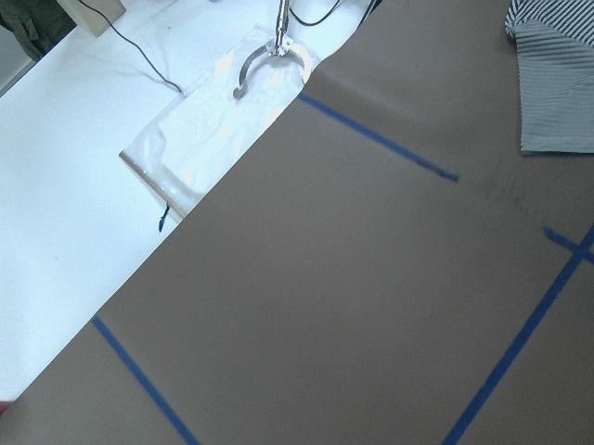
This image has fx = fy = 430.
Q: distance from camera to point (434,18)?
(a) 61.8 centimetres (b) 253.7 centimetres (c) 30.5 centimetres (d) 125.2 centimetres
A: (a) 61.8 centimetres
Q: how far point (94,174) from point (57,361)
(a) 61.2 centimetres (b) 22.6 centimetres (c) 37.2 centimetres
A: (c) 37.2 centimetres
Q: Estimate depth: point (487,235).
(a) 97.2 centimetres (b) 199.9 centimetres (c) 47.3 centimetres (d) 23.0 centimetres
A: (c) 47.3 centimetres
